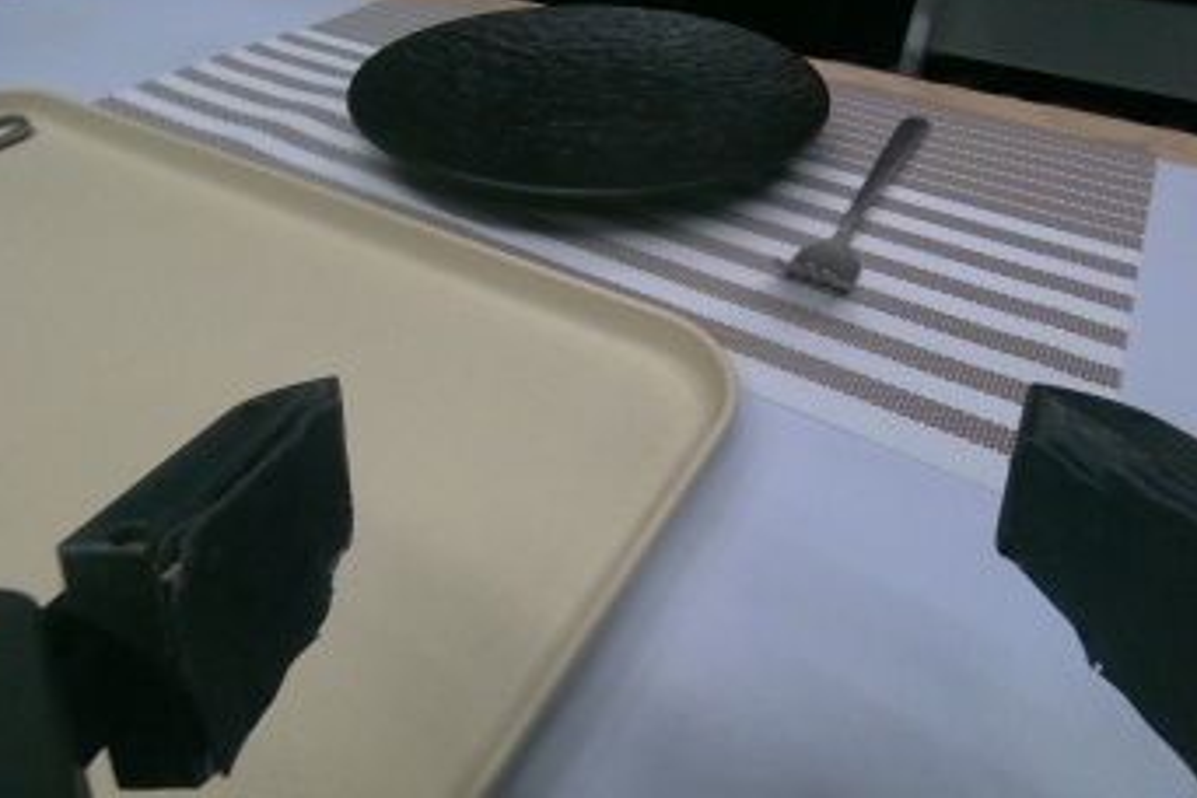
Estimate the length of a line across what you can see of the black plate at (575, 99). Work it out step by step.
Actual size: about 20.3 cm
Edge pixels: (348, 99), (827, 99)
Size in pixels = 827 - 348 = 479 px
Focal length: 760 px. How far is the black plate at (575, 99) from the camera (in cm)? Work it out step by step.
Depth = focal length * actual size / size in pixels = 760 * 20.3 / 479 = 32.2 cm
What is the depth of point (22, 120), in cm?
33.3
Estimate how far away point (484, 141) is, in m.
0.319
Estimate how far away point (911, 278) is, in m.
0.267
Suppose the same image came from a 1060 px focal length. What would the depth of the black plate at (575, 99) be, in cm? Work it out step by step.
Depth = focal length * actual size / size in pixels = 1060 * 20.3 / 479 = 44.9 cm
